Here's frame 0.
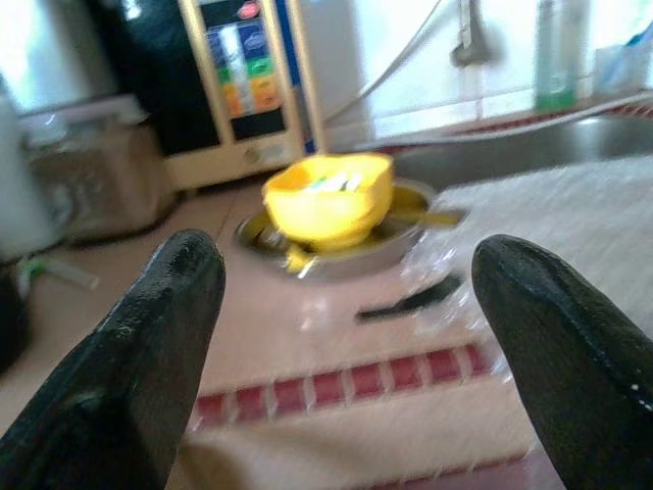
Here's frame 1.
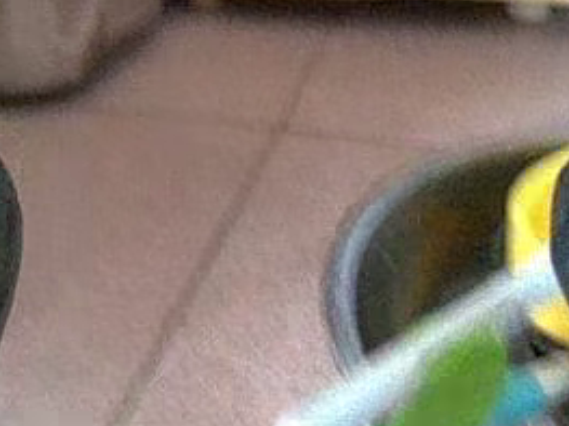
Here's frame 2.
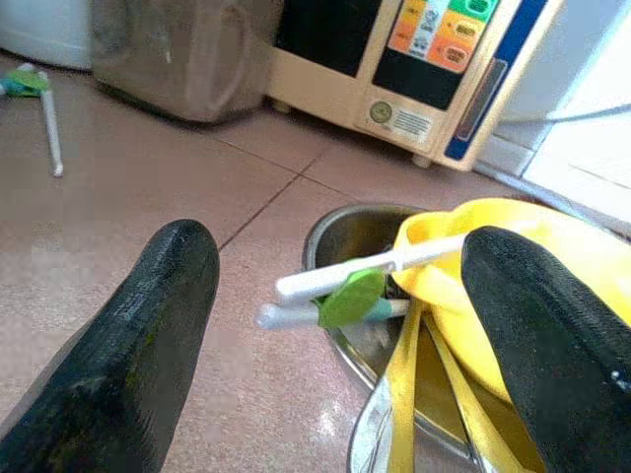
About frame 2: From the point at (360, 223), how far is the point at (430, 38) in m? 0.203
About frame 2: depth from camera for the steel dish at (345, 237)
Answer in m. 0.215
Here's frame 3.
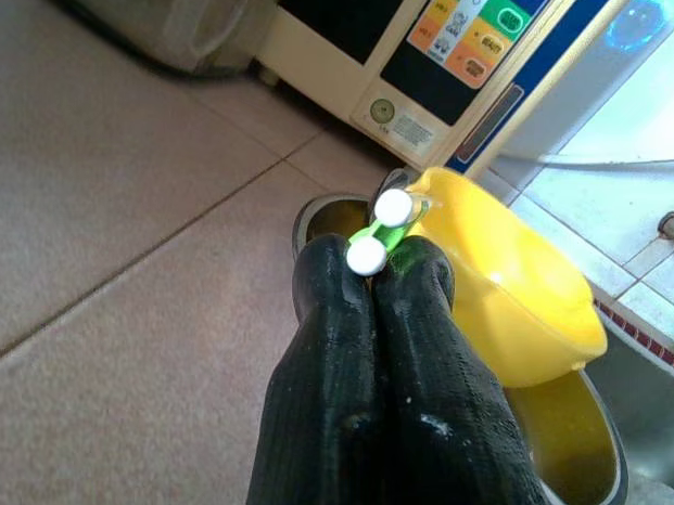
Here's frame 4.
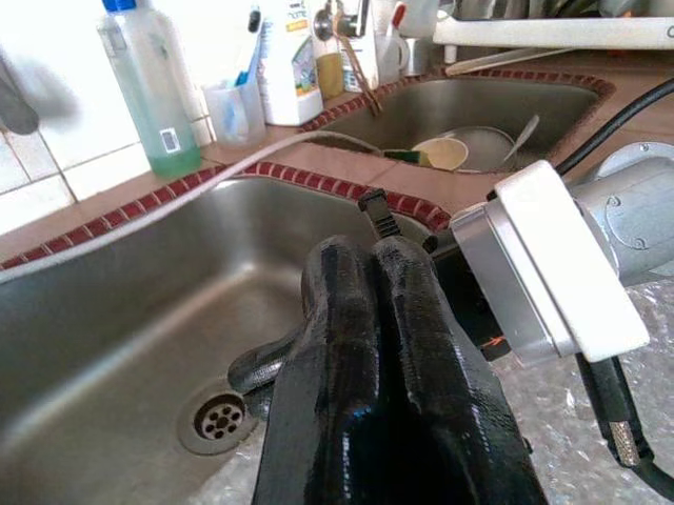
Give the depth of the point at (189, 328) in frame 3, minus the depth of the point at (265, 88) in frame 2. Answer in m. -0.238
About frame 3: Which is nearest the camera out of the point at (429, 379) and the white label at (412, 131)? point at (429, 379)
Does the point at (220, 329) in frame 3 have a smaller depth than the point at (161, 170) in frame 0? yep
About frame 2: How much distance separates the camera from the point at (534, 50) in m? 0.322
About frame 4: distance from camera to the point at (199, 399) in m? 0.449
